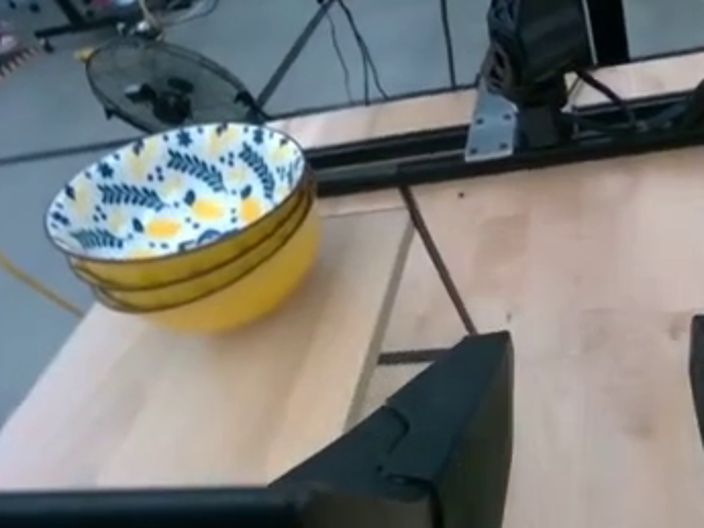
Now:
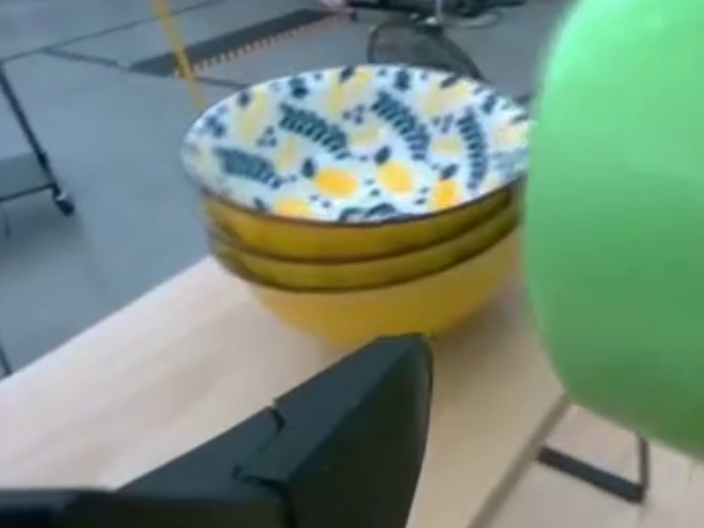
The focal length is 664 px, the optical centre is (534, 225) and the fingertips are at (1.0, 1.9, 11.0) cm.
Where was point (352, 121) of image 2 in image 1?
[156, 180]
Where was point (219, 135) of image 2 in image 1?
[67, 224]
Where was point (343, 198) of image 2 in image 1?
[174, 237]
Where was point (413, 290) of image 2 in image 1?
[260, 273]
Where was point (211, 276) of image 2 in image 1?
[108, 321]
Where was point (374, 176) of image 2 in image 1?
[190, 214]
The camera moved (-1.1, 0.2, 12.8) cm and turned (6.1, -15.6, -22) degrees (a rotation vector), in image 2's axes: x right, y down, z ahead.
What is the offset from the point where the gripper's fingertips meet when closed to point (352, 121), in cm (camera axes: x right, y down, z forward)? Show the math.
Match in image 1: (156, 180)
Lens distortion: small
Corrected for the turn = (156, 180) rotated by (-6.1, 15.6, 22) degrees = (392, 159)
Disparity in x = 392 - 352 = 40 px
Pixels from centre = 392 - 534 = -142 px
Depth = (focal length * move right - pixels from centre * move ahead) / disparity = (664 * (-1.1) - (-142) * 12.8) / 40 = (-730.4 - (-1817.6)) / 40 = 1087.2 / 40 = 27.2 cm
Right of the camera = (x - centre x) * depth / focal length = (352 - 534) * 27.2 / 664 = -7.5 cm
Down from the camera = (y - centre y) * depth / focal length = (121 - 225) * 27.2 / 664 = -4.3 cm
Offset = (right, down, depth) - fingertips = (-7.5, -4.3, 27.2) - (1.0, 1.9, 11.0) = (-8.5, -6.2, 16.2) cm
Would the fingertips close on that exact spot? no
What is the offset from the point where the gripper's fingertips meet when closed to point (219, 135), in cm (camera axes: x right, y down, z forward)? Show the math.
Match in image 1: (67, 224)
Lens distortion: small
Corrected for the turn = (67, 224) rotated by (-6.1, 15.6, 22) degrees = (313, 169)
Disparity in x = 313 - 219 = 94 px
Pixels from centre = 313 - 534 = -221 px
Depth = (focal length * move right - pixels from centre * move ahead) / disparity = (664 * (-1.1) - (-221) * 12.8) / 94 = (-730.4 - (-2828.8)) / 94 = 2098.4 / 94 = 22.3 cm
Right of the camera = (x - centre x) * depth / focal length = (219 - 534) * 22.3 / 664 = -10.6 cm
Down from the camera = (y - centre y) * depth / focal length = (135 - 225) * 22.3 / 664 = -3.0 cm
Offset = (right, down, depth) - fingertips = (-10.6, -3.0, 22.3) - (1.0, 1.9, 11.0) = (-11.6, -4.9, 11.3) cm
Would the fingertips close on that exact spot? no
